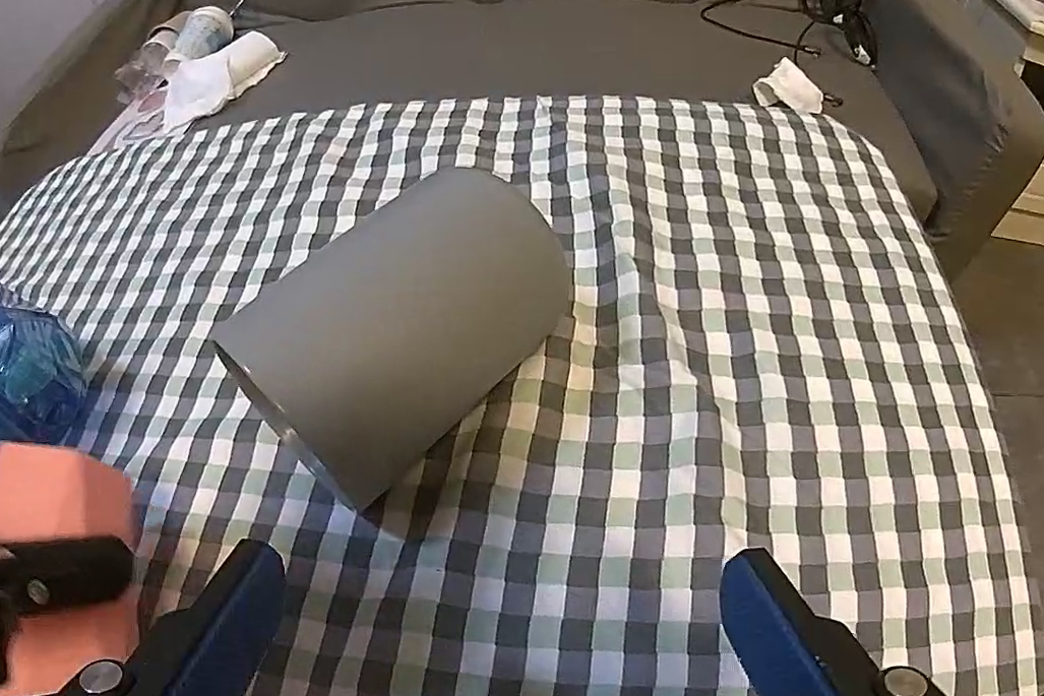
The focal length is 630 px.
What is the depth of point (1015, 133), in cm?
46.1
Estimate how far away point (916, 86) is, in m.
0.62
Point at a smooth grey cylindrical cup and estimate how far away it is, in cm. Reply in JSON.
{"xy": [405, 328], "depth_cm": 16.8}
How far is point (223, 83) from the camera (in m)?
0.76
